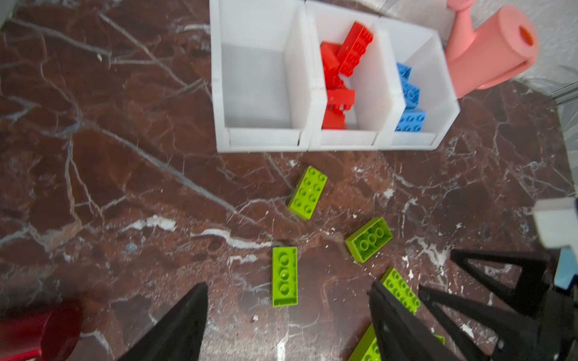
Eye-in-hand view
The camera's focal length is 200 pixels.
Advance the TCP 9 cm along its approach direction: would it remain short of the lime green brick at column 314, row 179? Reply YES or NO.
YES
what sideways move puts the gripper in line with the lime green brick at column 314, row 179 in cm? Answer in a sentence.
The lateral offset of the lime green brick at column 314, row 179 from the gripper fingertips is 4.0 cm right.
